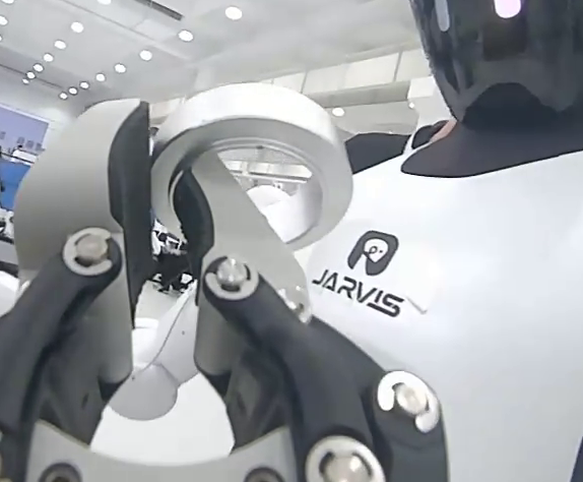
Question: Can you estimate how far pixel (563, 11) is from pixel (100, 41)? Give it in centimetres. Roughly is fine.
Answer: Approximately 769 cm.

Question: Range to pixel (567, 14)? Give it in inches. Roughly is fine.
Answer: I'd say 14 in.

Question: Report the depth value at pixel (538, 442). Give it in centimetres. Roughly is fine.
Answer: Somewhere near 28 cm.

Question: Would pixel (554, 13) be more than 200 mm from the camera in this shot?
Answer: Yes.

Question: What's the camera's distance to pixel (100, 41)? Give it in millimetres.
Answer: Close to 6782 mm.

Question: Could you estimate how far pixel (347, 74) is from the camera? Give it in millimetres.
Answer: Depth: 7113 mm.

